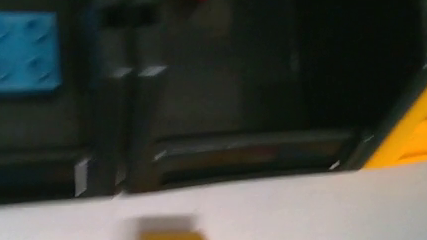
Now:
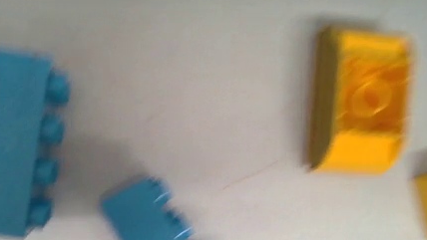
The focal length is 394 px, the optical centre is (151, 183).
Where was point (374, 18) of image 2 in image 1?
[191, 212]
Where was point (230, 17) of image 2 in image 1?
[56, 230]
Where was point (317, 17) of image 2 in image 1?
[138, 218]
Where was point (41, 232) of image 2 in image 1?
out of view
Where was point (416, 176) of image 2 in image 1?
out of view
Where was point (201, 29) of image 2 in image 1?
out of view
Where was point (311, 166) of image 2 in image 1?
out of view
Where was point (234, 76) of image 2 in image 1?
out of view
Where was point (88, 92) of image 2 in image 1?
out of view
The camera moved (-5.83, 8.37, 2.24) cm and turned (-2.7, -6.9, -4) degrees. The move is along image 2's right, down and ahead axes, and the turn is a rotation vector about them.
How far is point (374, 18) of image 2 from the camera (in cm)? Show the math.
In image 1: (191, 212)
Lens distortion: small
With the camera's turn undone = (191, 212) rotated by (2.7, 6.9, 4) degrees = (238, 198)
Shift in y = 198 - 18 = 180 px
Pixels from centre = 198 - 183 = 15 px
Depth = (focal length · move down - pixels from centre · move ahead) / shift = (394 · 8.37 - 15 · 2.24) / 180 = (3297.78 - 33.6) / 180 = 3264.18 / 180 = 18.1 cm
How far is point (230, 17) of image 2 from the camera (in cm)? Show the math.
In image 1: (56, 230)
Lens distortion: small
With the camera's turn undone = (56, 230) rotated by (2.7, 6.9, 4) degrees = (103, 206)
Shift in y = 206 - 17 = 189 px
Pixels from centre = 206 - 183 = 23 px
Depth = (focal length · move down - pixels from centre · move ahead) / shift = (394 · 8.37 - 23 · 2.24) / 189 = (3297.78 - 51.52) / 189 = 3246.26 / 189 = 17.2 cm
